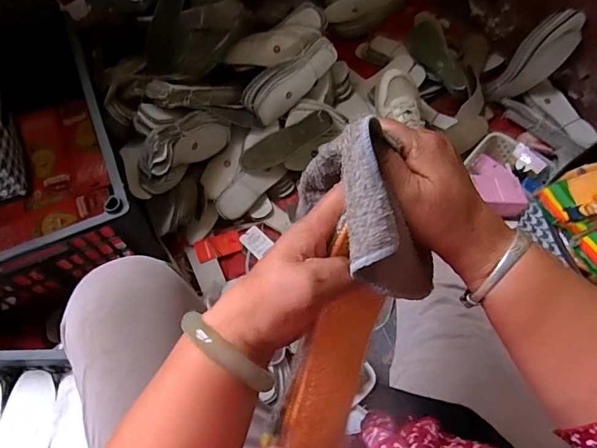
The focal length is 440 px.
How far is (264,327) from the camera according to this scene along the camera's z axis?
0.865ft

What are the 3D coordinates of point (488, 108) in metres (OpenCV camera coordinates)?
(0.466, -0.283, 1.070)

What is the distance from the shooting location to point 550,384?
27.5 centimetres

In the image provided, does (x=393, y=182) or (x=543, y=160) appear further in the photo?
(x=543, y=160)

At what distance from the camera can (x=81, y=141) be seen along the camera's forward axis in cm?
91.7

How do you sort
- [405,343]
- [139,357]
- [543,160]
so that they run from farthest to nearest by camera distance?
[543,160]
[405,343]
[139,357]

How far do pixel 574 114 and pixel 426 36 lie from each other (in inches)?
15.54

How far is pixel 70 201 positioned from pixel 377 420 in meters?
0.781

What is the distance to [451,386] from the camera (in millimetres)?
472

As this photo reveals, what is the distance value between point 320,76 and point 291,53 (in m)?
0.082

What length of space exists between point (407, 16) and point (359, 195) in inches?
49.51

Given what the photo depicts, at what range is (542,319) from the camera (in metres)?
0.266

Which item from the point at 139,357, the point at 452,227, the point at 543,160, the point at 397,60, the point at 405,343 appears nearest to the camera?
the point at 452,227

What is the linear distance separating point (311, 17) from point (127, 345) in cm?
86.0

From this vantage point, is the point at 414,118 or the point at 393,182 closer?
the point at 393,182

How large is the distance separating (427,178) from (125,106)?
2.406ft

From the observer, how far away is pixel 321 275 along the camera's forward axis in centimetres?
25.9

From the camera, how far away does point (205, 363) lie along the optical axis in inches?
10.41

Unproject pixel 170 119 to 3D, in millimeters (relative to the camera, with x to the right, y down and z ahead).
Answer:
(-243, -199, 831)

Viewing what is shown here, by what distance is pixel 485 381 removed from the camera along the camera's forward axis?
0.458 meters

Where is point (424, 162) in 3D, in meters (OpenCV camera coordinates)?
(0.076, -0.037, 0.264)

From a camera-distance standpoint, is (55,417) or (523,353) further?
(55,417)

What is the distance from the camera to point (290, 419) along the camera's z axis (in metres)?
0.295
